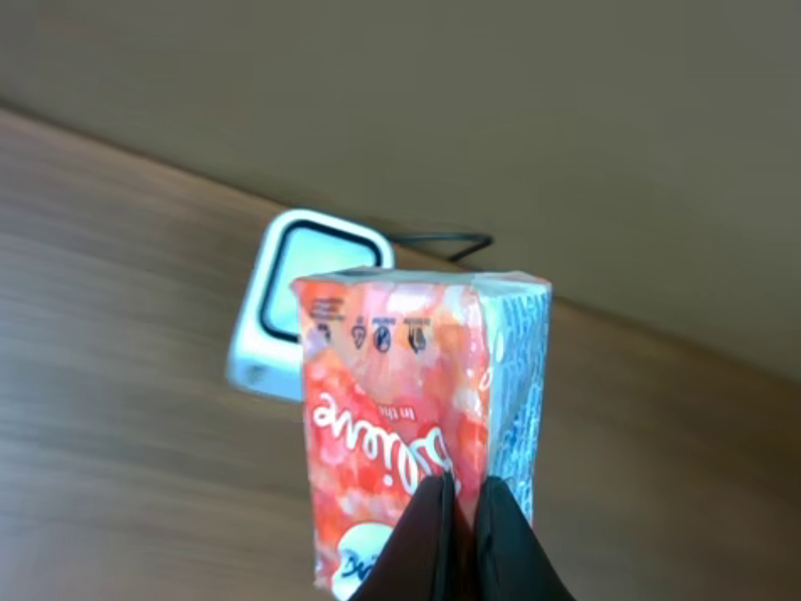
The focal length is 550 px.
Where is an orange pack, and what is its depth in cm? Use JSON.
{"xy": [423, 339], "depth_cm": 9.0}
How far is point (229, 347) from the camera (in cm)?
41.7
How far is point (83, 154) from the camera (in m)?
0.438
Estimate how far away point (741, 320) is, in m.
0.527
